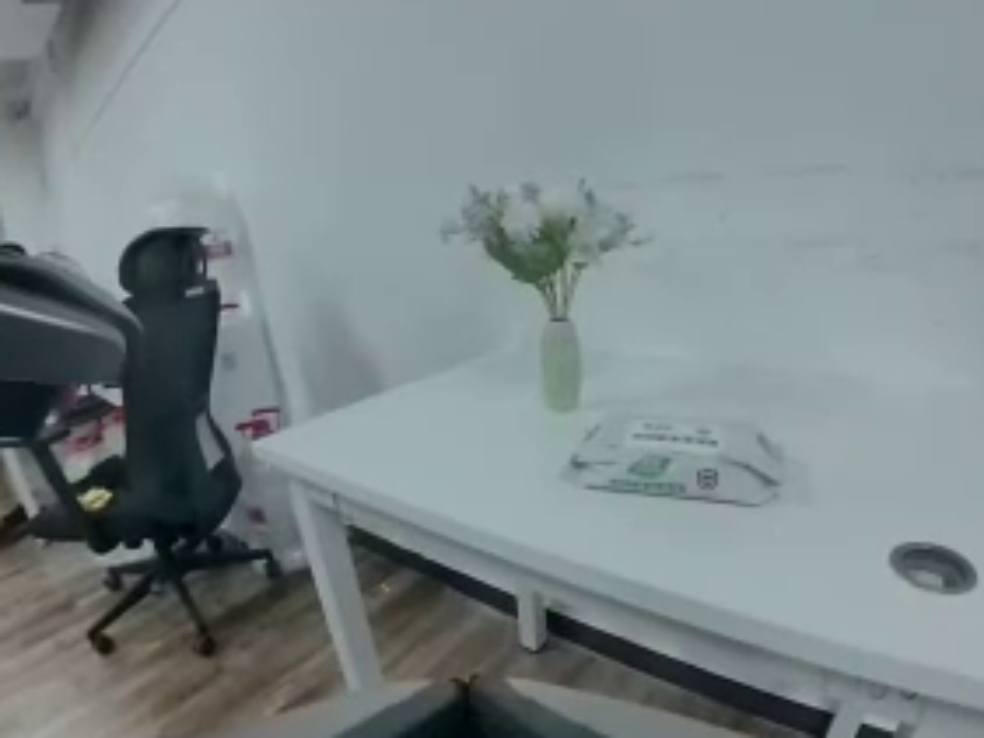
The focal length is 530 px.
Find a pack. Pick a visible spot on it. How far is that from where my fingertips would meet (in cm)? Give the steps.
Where the fingertips would meet: at (433, 658), depth: about 10.7 cm
Pack: at (681, 456), depth: about 50.4 cm
Forward = object depth - fingertip depth = 50.4 - 10.7 = 39.7 cm
Right of the fingertips: about 22.0 cm
Down from the fingertips: about -0.6 cm
Distance = sqrt(forward^2 + right^2 + down^2) = sqrt(39.7^2 + 22.0^2 + (-0.6)^2) = 45.4 cm
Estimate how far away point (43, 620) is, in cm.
172.2
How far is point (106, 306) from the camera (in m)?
0.206
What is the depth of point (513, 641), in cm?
147.6
